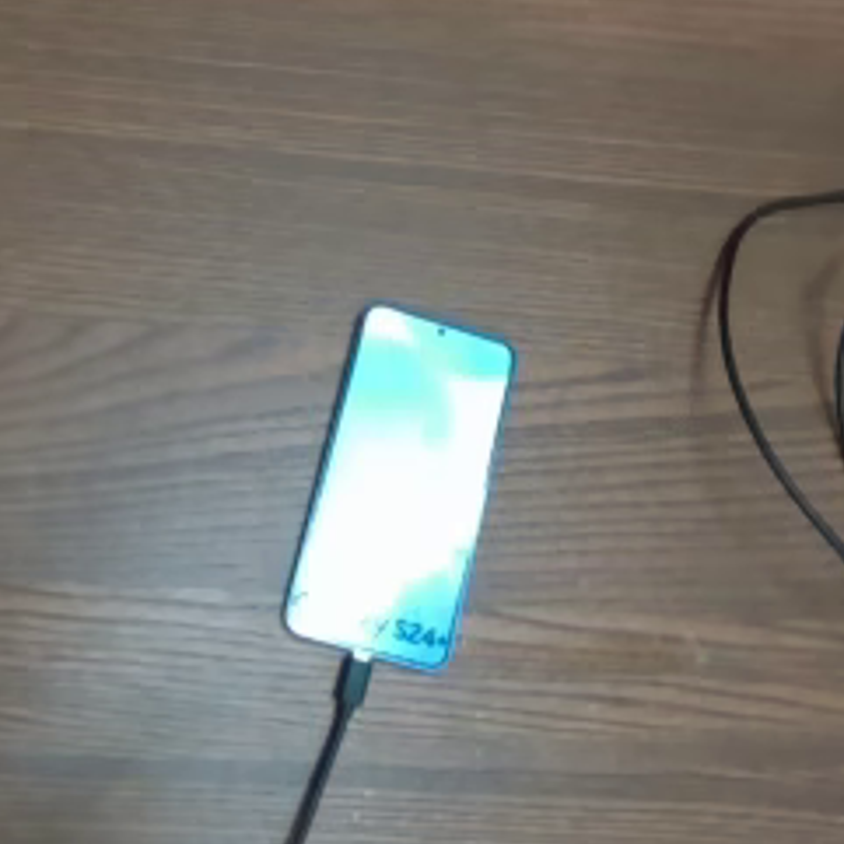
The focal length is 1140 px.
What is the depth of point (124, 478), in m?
0.504
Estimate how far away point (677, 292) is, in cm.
56.2
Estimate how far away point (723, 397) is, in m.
0.556
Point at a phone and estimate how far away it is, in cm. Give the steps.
Location: (379, 576)
Edge pixels: (362, 654), (444, 325)
Size in the image = √((444 − 362)² + (654 − 325)²) = 339 px
Actual size ≈ 15.7 cm
Distance from the camera = focal length × actual size ÷ size in the image = 1140 × 15.7 ÷ 339 = 52.8 cm
